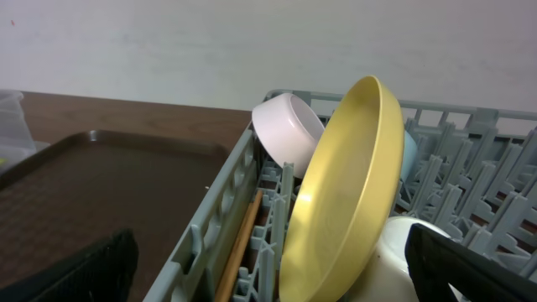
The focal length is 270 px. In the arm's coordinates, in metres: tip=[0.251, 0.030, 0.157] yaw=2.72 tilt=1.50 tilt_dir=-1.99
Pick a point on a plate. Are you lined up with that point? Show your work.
Plate: pixel (341, 209)
Spot straight below the gripper: below the picture
Error right in the picture ≈ 0.065 m
Error up in the picture ≈ 0.116 m
Picture right, in the arm's axes = (cos(yaw), sin(yaw)) = (cos(2.72), sin(2.72)) = (-0.912, 0.409)
Picture up, in the arm's axes = (-sin(yaw), cos(yaw)) = (-0.409, -0.912)
Move = error right · picture right + error up · picture up = 0.065 · (-0.912, 0.409) + 0.116 · (-0.409, -0.912) = (-0.107, -0.079) m
Goal = tip + move = (0.251, 0.030) + (-0.107, -0.079) = (0.144, -0.049) m
Distance to move = √((-0.107)² + (-0.079)²) = 0.133 m
Lined up (within 0.02 m)? 0.133 ≥ 0.02, so no
